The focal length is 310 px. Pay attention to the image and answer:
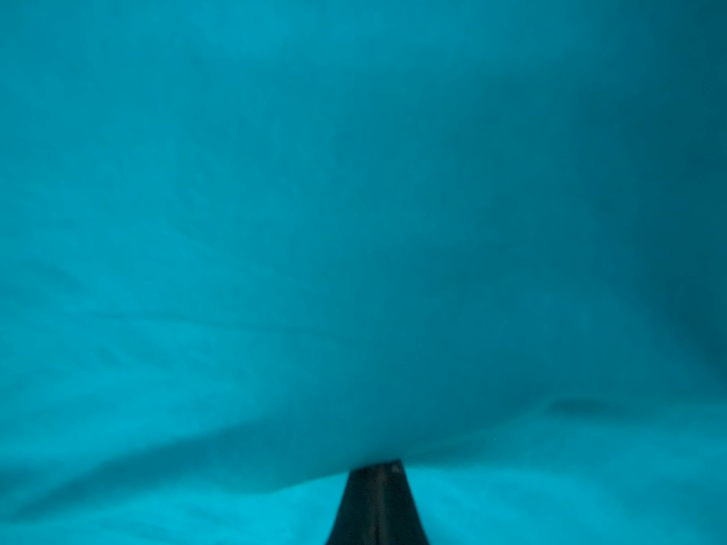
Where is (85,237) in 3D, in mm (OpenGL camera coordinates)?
(-68, 8, -77)

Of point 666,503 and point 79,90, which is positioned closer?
point 79,90

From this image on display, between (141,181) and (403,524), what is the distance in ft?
0.292

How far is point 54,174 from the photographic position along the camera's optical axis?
0.235 feet

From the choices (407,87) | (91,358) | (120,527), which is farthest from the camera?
(120,527)

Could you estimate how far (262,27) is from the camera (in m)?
0.058

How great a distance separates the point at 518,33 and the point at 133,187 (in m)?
0.087

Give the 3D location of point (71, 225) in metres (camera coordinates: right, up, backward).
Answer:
(-0.070, 0.011, -0.076)

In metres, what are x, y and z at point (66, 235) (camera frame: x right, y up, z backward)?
(-0.072, 0.009, -0.077)

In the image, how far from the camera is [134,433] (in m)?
0.094

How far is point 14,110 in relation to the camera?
66 millimetres

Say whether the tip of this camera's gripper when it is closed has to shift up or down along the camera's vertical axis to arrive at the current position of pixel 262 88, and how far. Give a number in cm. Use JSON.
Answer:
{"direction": "up", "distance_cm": 8.5}

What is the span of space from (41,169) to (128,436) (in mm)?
71

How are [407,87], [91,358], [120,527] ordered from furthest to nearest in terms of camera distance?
[120,527]
[91,358]
[407,87]

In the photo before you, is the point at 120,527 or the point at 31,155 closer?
the point at 31,155

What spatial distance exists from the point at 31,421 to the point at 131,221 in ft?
0.228

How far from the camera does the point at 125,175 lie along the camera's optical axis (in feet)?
0.233

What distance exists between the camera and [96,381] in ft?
0.293

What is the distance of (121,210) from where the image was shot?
0.243ft

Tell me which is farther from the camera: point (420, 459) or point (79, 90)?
point (420, 459)

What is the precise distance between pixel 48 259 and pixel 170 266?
0.030 metres

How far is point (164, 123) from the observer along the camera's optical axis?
0.066 m

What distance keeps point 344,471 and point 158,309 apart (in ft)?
0.228

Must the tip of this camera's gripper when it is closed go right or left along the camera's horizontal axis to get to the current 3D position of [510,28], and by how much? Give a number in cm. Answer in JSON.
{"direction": "right", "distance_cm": 2.6}

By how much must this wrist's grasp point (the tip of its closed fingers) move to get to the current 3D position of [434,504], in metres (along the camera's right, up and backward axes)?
(0.022, -0.022, -0.008)

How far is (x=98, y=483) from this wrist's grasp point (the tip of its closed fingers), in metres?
0.087

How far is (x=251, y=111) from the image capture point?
0.064 metres
